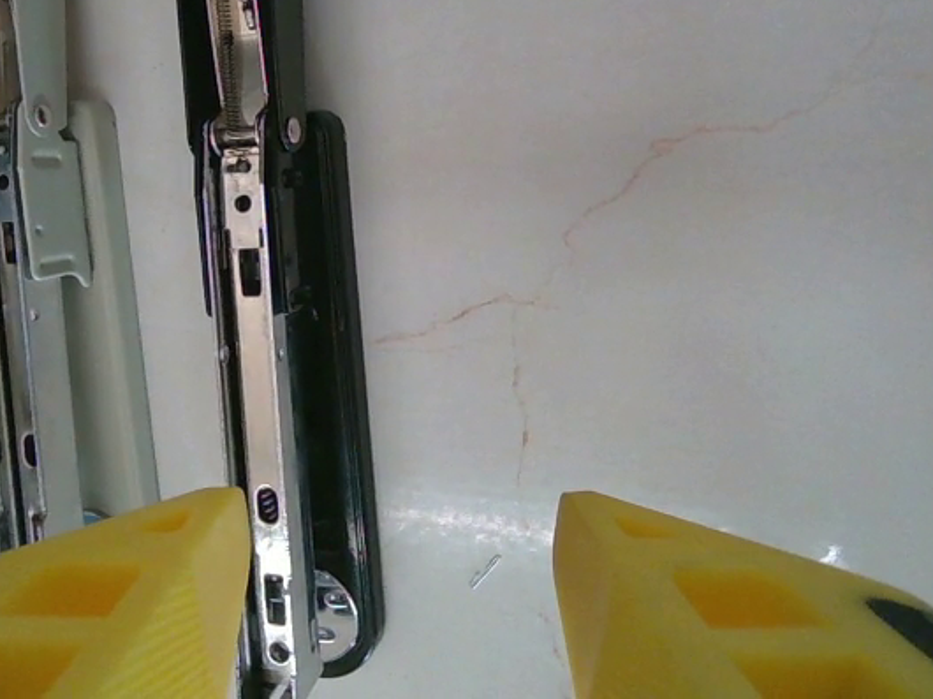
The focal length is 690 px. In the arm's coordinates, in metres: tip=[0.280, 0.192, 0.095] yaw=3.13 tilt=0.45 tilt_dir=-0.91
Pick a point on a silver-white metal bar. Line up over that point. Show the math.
Silver-white metal bar: at (62, 365)
Going straight down, the gripper lands at: (494, 375)
Offset right in the image ≈ -0.112 m
Offset up in the image ≈ -0.002 m
Image right, in the arm's axes = (cos(yaw), sin(yaw)) = (cos(3.13), sin(3.13)) = (-1.000, 0.012)
Image up, in the arm's axes = (-sin(yaw), cos(yaw)) = (-0.012, -1.000)
Move = offset right × image right + offset up × image up = -0.112 × (-1.000, 0.012) + (-0.002) × (-0.012, -1.000) = (0.112, 0.001) m
Goal = tip + move = (0.280, 0.192) + (0.112, 0.001) = (0.392, 0.193) m
Length of the move = √(0.112² + 0.001²) = 0.112 m
Lined up before moving (within 0.02 m)? 0.112 ≥ 0.02, so no
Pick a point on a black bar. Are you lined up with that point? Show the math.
Black bar: at (296, 382)
Going straight down, the gripper lands at: (494, 375)
Offset right in the image ≈ -0.043 m
Offset up in the image ≈ 0.000 m
Image right, in the arm's axes = (cos(yaw), sin(yaw)) = (cos(3.13), sin(3.13)) = (-1.000, 0.012)
Image up, in the arm's axes = (-sin(yaw), cos(yaw)) = (-0.012, -1.000)
Move = offset right × image right + offset up × image up = -0.043 × (-1.000, 0.012) + 0.000 × (-0.012, -1.000) = (0.043, -0.001) m
Goal = tip + move = (0.280, 0.192) + (0.043, -0.001) = (0.323, 0.191) m
Length of the move = √(0.043² + (-0.001)²) = 0.043 m
Lined up (within 0.02 m)? 0.043 ≥ 0.02, so no
